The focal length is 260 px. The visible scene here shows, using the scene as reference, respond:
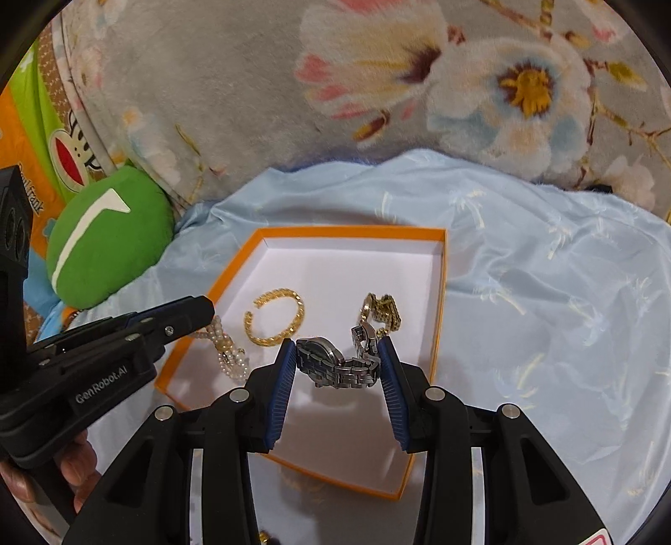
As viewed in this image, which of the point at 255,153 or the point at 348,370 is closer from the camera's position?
the point at 348,370

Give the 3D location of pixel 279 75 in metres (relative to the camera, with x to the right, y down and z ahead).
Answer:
(-0.069, -0.246, 0.231)

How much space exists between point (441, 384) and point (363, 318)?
0.263 feet

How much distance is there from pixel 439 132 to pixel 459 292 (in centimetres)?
19.3

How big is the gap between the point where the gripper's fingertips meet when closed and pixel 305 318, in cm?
9.8

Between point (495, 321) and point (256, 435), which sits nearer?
point (256, 435)

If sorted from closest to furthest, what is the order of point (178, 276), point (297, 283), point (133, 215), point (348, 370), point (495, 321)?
point (348, 370) → point (495, 321) → point (297, 283) → point (178, 276) → point (133, 215)

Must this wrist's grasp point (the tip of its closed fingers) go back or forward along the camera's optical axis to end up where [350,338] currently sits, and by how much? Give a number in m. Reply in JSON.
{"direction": "forward", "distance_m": 0.070}

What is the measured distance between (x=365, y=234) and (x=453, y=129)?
0.564 ft

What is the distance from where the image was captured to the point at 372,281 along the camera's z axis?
232mm

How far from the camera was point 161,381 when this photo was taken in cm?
17.6

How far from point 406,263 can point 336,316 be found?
0.08m

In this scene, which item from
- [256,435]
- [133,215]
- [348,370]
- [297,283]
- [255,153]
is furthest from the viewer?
[133,215]

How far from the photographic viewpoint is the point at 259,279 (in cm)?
27.3

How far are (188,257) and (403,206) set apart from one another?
0.31m

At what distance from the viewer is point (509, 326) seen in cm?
17.2

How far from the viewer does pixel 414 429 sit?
6.3cm

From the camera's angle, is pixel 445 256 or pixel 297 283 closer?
pixel 445 256

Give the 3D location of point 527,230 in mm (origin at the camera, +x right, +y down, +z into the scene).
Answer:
(179, -48, 193)

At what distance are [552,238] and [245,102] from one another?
389mm

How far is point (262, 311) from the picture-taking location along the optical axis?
0.24m

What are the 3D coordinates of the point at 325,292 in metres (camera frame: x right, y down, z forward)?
(-0.011, 0.010, 0.237)

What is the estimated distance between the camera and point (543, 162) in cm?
22.3

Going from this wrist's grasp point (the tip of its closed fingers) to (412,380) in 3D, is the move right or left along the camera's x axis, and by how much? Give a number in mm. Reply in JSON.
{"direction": "right", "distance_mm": 25}

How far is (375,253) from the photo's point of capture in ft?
0.83

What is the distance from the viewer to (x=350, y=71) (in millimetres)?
214

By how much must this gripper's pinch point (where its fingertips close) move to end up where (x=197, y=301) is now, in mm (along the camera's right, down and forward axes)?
(-85, -25, 11)
